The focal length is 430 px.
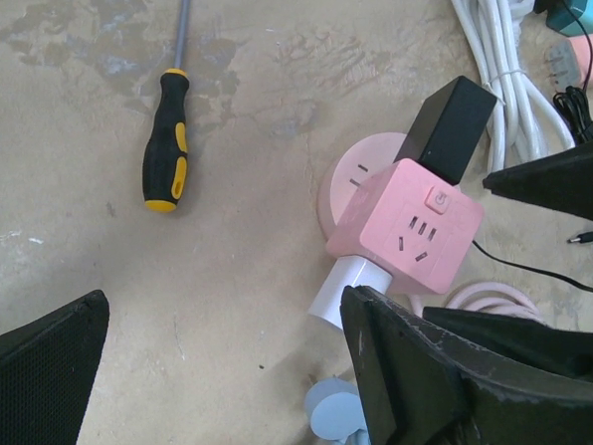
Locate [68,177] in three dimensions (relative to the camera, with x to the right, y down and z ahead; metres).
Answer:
(-0.159, -0.031, 0.282)

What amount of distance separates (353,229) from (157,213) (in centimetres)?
13.8

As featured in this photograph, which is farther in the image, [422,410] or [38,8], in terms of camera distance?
[38,8]

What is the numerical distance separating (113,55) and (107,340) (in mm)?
204

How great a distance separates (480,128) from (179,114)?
0.643 ft

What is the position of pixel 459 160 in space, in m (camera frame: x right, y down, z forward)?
(0.099, -0.038, 0.273)

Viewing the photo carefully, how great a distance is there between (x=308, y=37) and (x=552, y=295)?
284mm

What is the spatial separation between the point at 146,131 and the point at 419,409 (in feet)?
0.880

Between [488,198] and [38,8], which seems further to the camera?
[488,198]

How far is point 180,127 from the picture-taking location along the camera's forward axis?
285 mm

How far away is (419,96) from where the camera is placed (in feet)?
1.177

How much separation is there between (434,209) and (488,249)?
13.4cm

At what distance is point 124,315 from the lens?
0.278 meters

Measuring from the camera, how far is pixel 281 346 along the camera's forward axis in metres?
0.301

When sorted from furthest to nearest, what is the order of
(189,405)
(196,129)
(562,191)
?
(196,129), (189,405), (562,191)

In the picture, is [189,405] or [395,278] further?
[189,405]

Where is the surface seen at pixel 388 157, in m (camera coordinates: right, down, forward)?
(0.064, -0.046, 0.310)

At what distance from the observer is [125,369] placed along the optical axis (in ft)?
0.896

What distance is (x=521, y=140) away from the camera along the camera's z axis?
1.116ft

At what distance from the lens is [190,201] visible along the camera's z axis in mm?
300

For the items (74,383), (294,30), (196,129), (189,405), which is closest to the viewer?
(74,383)

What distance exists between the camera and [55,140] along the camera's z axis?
283mm

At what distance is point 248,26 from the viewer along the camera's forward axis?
33.1 centimetres
